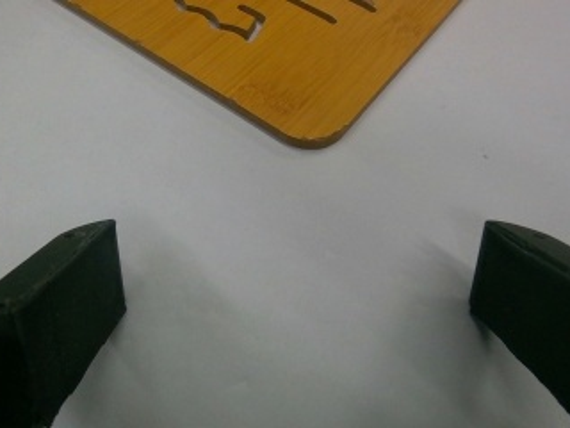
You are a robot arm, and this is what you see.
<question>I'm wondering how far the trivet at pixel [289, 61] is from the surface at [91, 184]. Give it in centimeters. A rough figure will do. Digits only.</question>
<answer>8</answer>
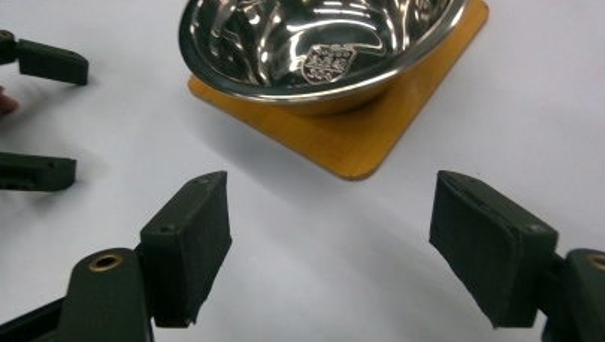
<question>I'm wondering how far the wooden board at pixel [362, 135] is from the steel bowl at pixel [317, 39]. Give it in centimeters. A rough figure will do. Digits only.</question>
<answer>8</answer>
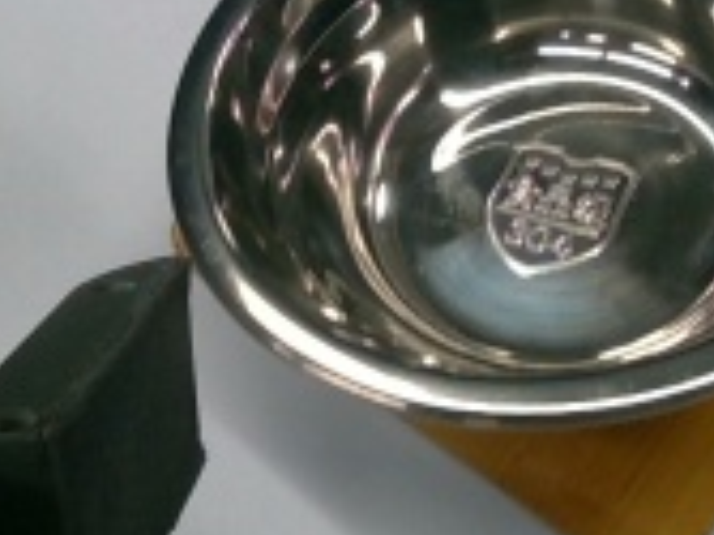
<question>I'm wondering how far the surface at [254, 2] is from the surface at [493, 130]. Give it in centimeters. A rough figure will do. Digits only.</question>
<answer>6</answer>
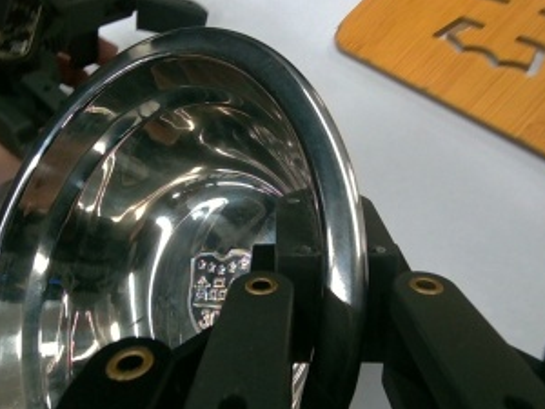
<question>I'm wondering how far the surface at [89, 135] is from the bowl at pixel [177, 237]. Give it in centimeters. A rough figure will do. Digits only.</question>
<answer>5</answer>
